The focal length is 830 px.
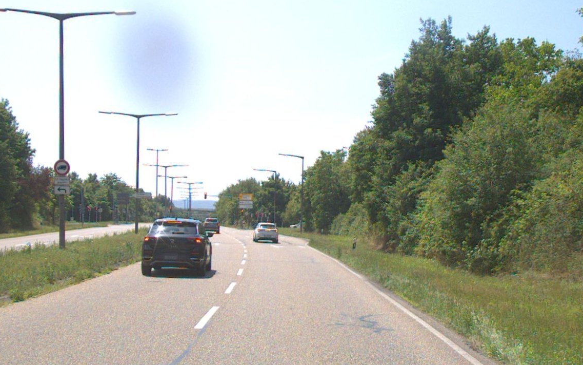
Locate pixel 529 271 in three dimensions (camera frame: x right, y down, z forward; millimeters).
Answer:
(7208, 2567, 24818)

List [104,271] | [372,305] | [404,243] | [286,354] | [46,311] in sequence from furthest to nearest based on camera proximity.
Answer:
1. [404,243]
2. [104,271]
3. [372,305]
4. [46,311]
5. [286,354]

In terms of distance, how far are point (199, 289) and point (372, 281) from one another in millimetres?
6582

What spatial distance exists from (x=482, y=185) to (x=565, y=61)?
13110 millimetres

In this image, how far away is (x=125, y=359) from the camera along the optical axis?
366 inches

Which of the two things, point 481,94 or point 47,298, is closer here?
point 47,298

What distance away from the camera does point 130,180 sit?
207 feet

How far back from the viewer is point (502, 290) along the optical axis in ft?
68.6

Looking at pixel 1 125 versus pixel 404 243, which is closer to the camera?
pixel 404 243

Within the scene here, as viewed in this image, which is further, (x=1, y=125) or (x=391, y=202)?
(x=1, y=125)

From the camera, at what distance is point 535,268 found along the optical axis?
24999 mm

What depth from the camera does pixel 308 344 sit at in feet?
35.1

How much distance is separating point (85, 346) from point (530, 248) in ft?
60.0

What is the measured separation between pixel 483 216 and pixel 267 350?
782 inches

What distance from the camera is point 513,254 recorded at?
26.6 m

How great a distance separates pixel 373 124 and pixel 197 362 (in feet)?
177

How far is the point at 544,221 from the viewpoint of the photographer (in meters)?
24.4

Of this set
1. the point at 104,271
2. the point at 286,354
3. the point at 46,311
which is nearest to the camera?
the point at 286,354

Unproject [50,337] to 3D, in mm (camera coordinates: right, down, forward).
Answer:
(-3189, 1953, 10948)

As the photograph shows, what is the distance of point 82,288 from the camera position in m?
18.5

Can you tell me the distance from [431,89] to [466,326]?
37.8 meters

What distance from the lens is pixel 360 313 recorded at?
48.8 feet

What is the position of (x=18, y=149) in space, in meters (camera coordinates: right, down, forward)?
(-23.37, -2.71, 71.72)
